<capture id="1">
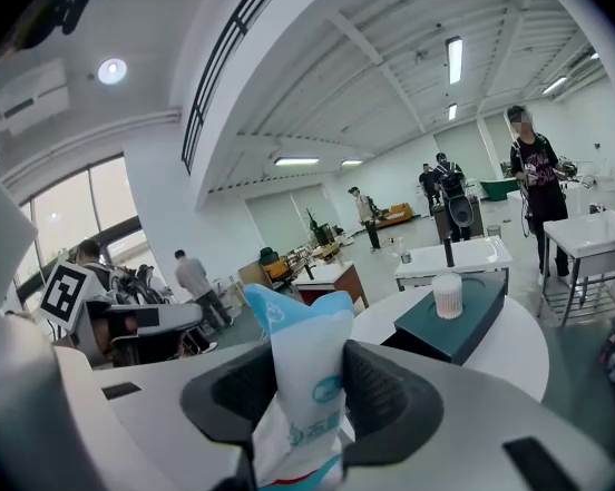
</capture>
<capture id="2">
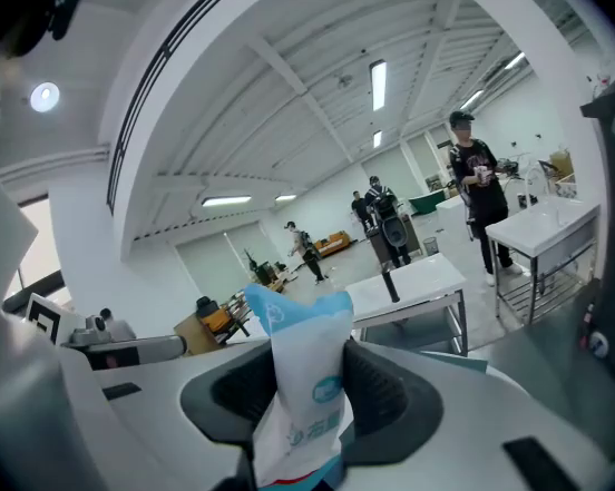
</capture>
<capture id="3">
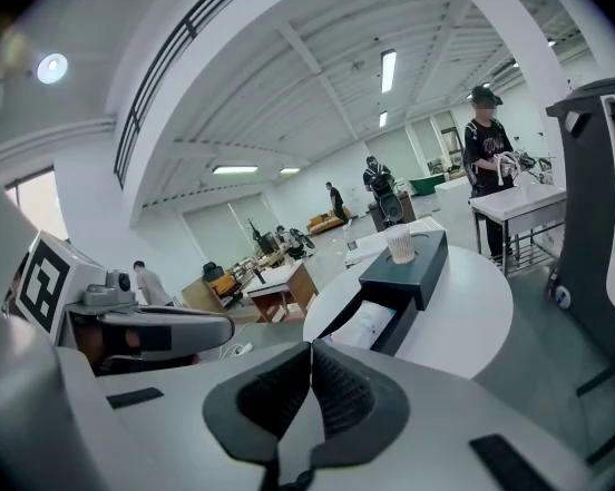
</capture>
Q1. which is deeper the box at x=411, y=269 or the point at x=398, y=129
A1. The point at x=398, y=129

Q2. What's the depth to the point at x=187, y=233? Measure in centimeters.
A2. About 373 cm

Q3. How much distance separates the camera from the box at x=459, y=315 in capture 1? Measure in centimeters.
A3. About 25 cm

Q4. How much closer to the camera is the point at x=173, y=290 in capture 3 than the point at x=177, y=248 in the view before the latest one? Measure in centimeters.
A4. 53 cm

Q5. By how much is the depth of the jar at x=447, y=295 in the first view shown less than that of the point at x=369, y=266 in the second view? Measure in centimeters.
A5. 328 cm

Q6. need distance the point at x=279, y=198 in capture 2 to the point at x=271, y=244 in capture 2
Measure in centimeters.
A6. About 176 cm

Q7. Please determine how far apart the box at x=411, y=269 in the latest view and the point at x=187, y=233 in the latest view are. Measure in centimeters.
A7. About 468 cm

